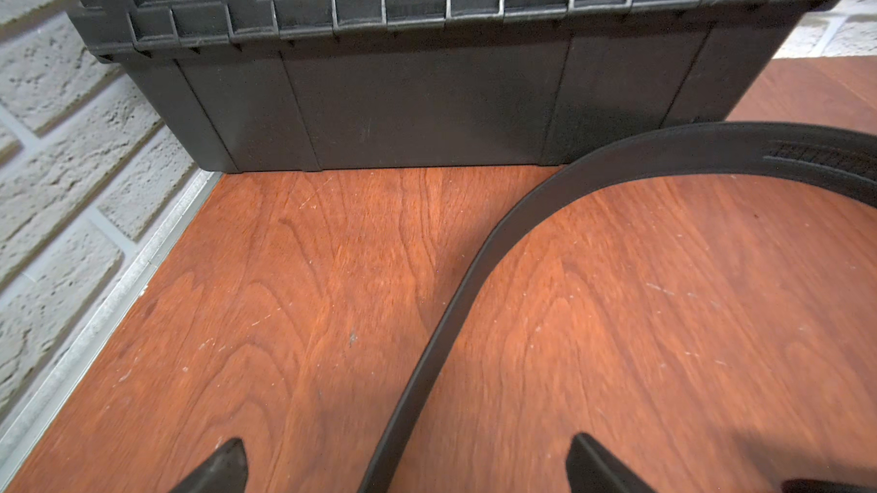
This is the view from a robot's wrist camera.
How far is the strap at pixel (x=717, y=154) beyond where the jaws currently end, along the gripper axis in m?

Roughly 0.168 m ahead of the tips.

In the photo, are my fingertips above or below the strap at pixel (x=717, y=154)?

In the photo, the fingertips are below the strap at pixel (x=717, y=154).

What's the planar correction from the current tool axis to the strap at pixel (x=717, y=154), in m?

You'd move 0.209 m right and 0.049 m up.

